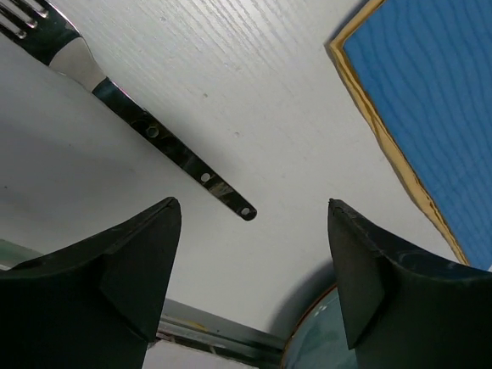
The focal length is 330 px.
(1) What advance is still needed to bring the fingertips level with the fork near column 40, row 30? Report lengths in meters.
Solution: 0.061 m
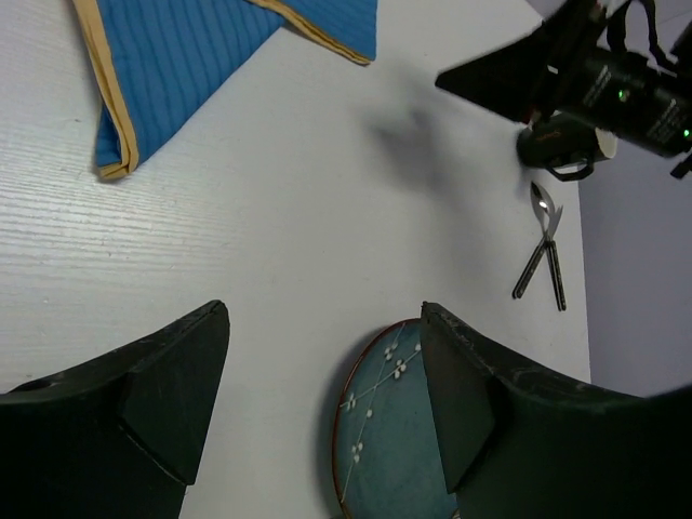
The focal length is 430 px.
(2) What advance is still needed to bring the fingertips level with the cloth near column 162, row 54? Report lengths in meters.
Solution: 0.219 m
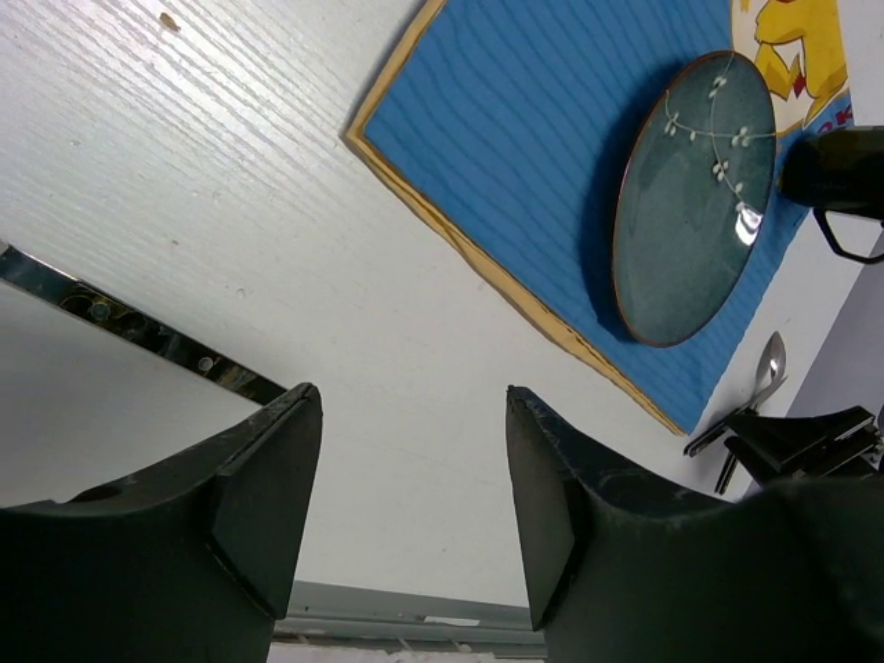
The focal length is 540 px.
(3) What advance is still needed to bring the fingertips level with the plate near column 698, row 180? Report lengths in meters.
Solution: 0.276 m
